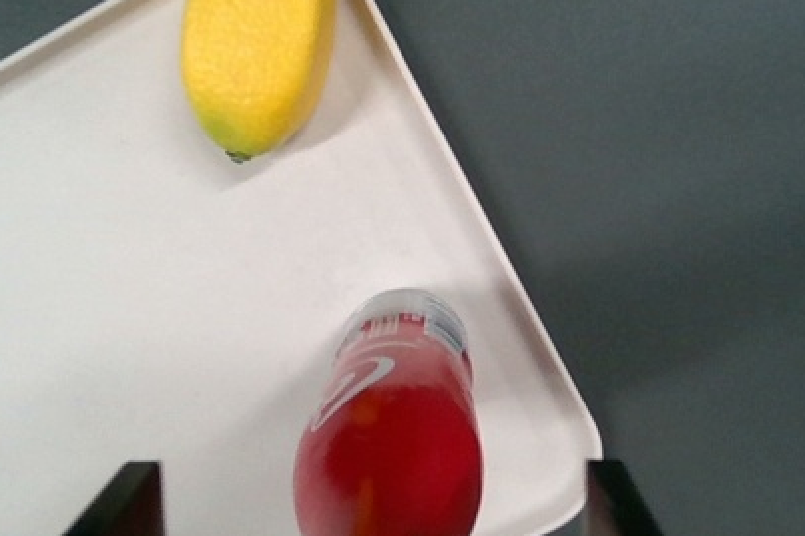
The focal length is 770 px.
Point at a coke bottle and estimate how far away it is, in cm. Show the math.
Position in the image: (387, 457)
Edge pixels: (293, 489), (480, 497)
Span in pixels = √((480 - 293)² + (497 - 489)²) = 187 px
Actual span ≈ 4.3 cm
Distance = focal length × actual span / span in pixels = 770 × 4.3 / 187 = 17.7 cm
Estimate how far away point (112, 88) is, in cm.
29.1
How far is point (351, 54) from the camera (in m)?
0.29
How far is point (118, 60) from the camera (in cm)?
29.0
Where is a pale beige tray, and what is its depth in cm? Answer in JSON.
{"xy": [8, 297], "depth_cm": 30.1}
